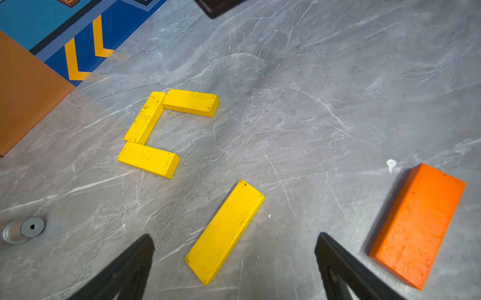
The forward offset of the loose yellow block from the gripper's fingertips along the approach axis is 4.9 cm.
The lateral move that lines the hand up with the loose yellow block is 1.0 cm left.
